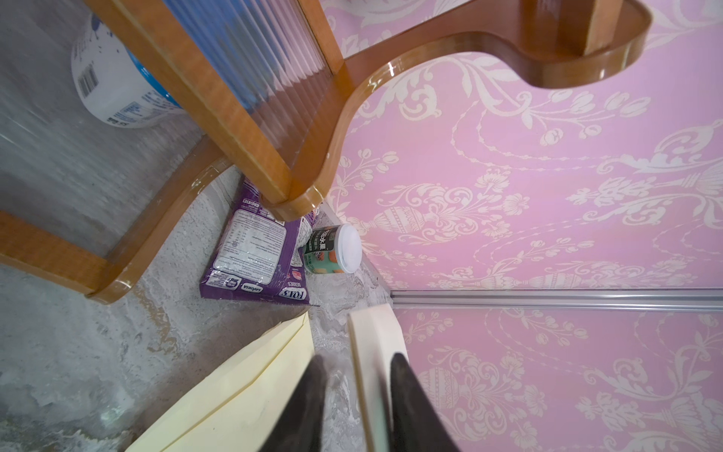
Measure the sideways offset of the flat pale yellow paper envelope at pixel x=234, y=407 from the jaws. (in metres)
Answer:
Left by 0.123 m.
If the gripper moves 0.16 m in the direction it points, is it still short of the flat pale yellow paper envelope at pixel x=234, y=407, or not? (yes/no)
Answer:
No.
